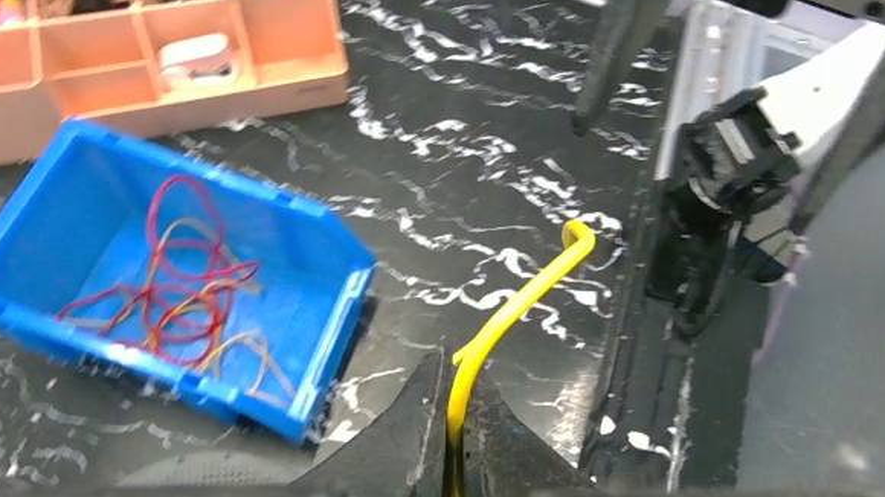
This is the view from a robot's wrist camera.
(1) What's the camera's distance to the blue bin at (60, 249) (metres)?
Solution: Approx. 0.496 m.
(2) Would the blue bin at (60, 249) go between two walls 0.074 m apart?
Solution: Nope.
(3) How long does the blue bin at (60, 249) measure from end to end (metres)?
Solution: Approx. 0.252 m.
